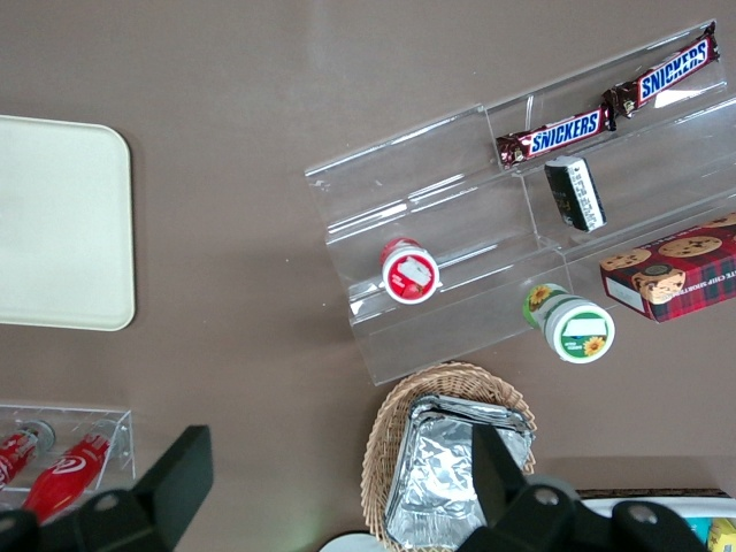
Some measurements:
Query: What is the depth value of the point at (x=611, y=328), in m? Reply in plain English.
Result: It's roughly 0.366 metres from the lens.
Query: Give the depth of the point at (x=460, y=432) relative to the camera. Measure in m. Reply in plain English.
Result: 0.564 metres, roughly.
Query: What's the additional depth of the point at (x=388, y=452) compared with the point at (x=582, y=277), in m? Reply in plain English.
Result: Estimated 0.122 metres.
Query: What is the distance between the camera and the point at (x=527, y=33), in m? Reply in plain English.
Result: Maybe 0.523 metres.
